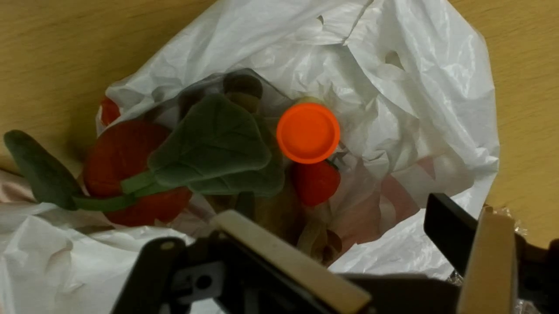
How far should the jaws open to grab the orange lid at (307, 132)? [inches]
approx. 2.0 inches
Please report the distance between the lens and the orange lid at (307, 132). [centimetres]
approx. 25.9 centimetres
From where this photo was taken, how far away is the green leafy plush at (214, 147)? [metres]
approx. 0.213 metres
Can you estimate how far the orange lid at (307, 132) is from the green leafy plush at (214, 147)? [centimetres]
approx. 8.2 centimetres
